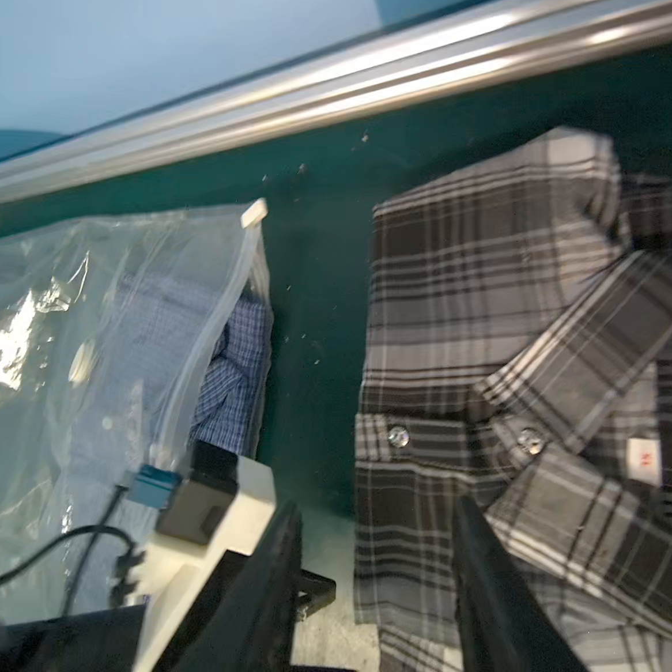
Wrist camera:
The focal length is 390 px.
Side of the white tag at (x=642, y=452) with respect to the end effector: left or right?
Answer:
Right.
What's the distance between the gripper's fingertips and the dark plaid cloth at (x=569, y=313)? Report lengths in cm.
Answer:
18.8 centimetres.
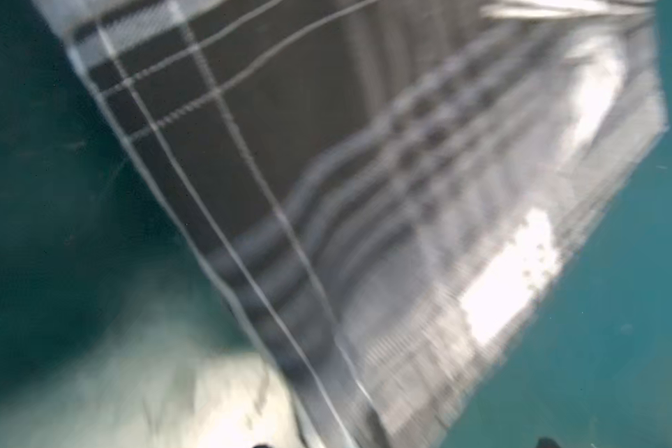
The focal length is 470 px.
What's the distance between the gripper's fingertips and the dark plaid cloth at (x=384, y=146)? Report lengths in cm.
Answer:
6.3 centimetres.
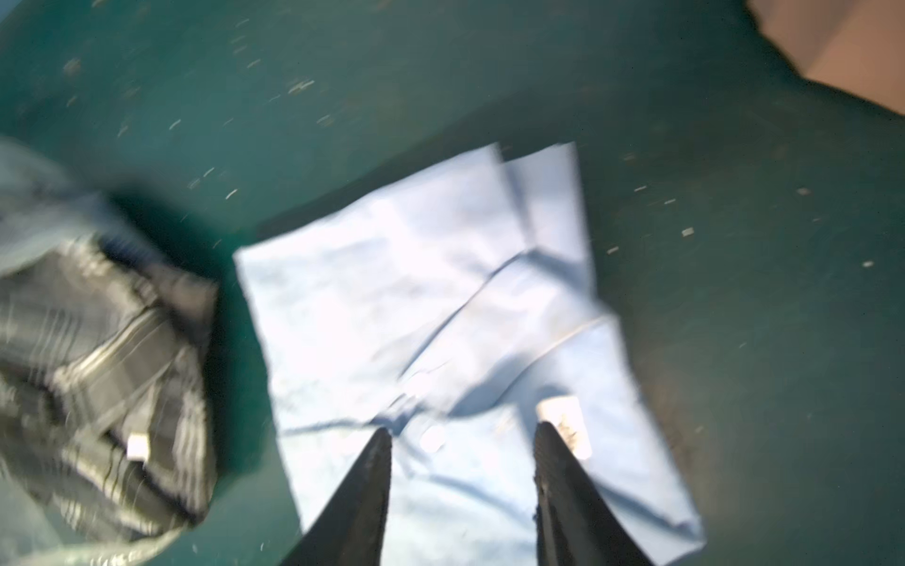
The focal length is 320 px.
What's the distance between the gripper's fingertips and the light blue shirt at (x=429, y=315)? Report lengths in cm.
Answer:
9.1 centimetres.
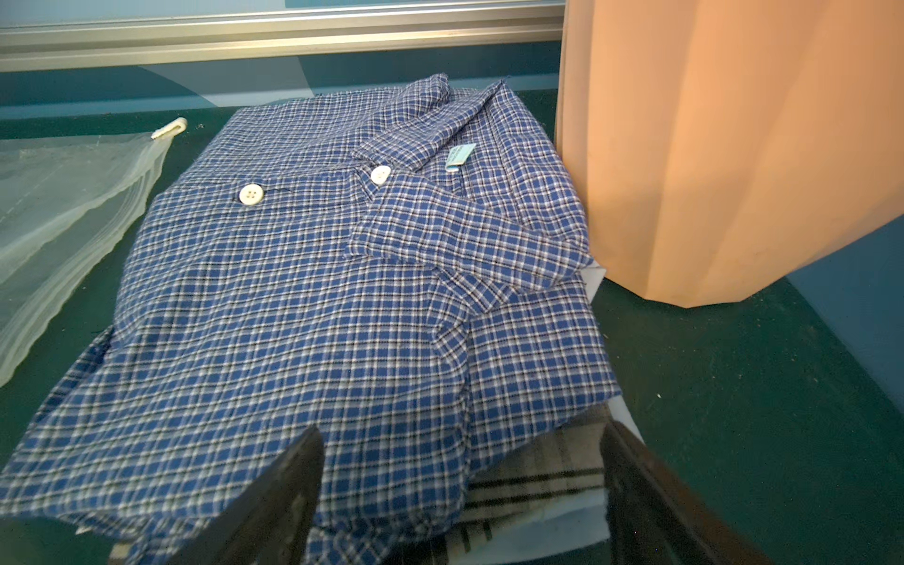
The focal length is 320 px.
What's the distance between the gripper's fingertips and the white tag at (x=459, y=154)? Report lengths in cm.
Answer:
17.9 centimetres.
